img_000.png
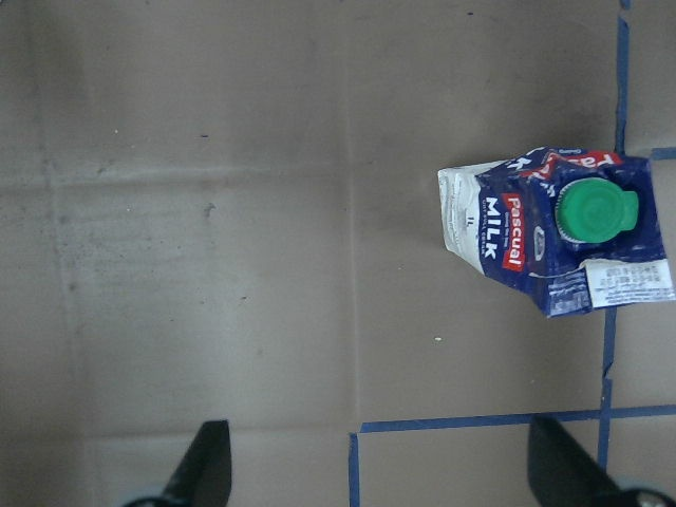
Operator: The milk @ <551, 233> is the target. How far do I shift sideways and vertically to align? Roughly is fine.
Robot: right 9 cm, then up 6 cm
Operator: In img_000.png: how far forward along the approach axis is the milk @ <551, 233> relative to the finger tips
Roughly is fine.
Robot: 9 cm
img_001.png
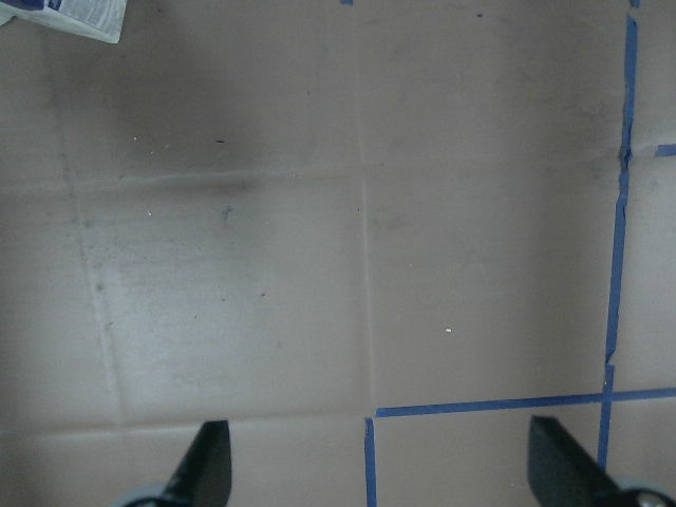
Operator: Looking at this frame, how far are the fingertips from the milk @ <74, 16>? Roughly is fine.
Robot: 34 cm
